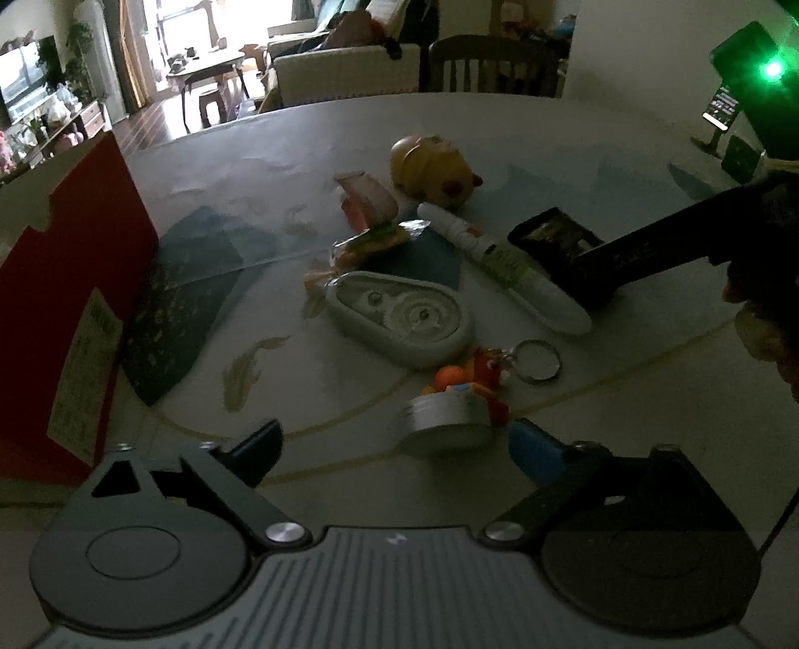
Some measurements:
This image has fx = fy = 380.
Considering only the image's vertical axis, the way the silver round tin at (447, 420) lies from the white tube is down.
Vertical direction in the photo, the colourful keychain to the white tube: up.
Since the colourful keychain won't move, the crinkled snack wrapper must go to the right in the image to meet it.
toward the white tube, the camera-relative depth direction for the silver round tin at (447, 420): farther
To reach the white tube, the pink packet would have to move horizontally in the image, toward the right.
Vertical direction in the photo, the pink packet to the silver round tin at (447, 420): down.
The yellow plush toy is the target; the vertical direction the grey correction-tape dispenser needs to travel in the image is up.
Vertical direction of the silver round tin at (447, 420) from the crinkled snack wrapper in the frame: down
